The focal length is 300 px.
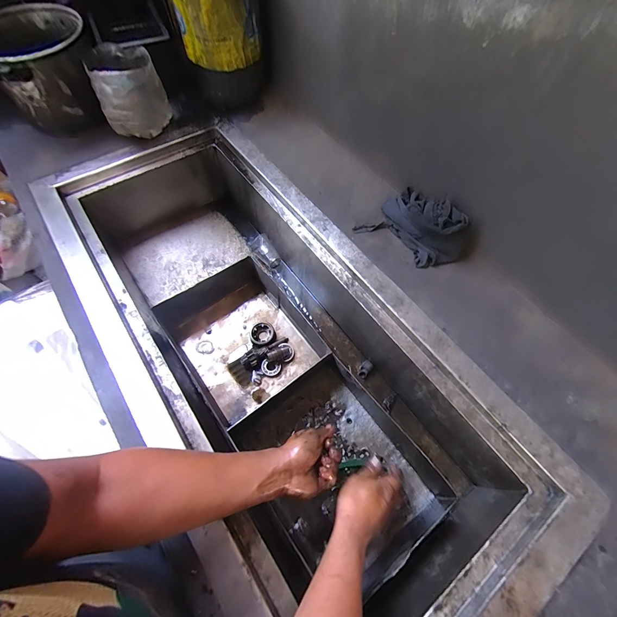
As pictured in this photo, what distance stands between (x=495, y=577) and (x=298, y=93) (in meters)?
1.088

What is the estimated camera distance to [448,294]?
625 mm

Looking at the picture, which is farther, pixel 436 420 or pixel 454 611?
pixel 436 420

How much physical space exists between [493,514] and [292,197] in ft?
2.453

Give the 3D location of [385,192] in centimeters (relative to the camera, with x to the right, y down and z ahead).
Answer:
(18.7, -28.0, 73.2)

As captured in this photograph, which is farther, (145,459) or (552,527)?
(552,527)

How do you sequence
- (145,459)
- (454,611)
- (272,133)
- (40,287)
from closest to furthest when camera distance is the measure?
(145,459)
(454,611)
(272,133)
(40,287)

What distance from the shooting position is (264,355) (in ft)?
2.398

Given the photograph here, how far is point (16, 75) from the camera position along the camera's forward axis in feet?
2.169

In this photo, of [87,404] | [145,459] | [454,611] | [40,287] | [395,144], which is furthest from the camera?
[87,404]

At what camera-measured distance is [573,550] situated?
0.429 metres

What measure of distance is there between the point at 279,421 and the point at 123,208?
73.0 centimetres

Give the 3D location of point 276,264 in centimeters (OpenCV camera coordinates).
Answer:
(-9.3, -12.8, 88.6)

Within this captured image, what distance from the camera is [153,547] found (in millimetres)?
520

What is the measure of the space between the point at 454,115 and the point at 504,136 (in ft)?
0.335

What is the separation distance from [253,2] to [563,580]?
1222 millimetres

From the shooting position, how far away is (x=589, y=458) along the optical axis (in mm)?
487

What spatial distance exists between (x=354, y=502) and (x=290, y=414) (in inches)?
9.46

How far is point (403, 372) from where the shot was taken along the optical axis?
0.646 meters

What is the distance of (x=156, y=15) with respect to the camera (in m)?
0.860

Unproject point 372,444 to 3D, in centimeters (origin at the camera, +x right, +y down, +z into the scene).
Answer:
(14.1, 29.9, 66.6)

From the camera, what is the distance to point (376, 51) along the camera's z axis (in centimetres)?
60.8
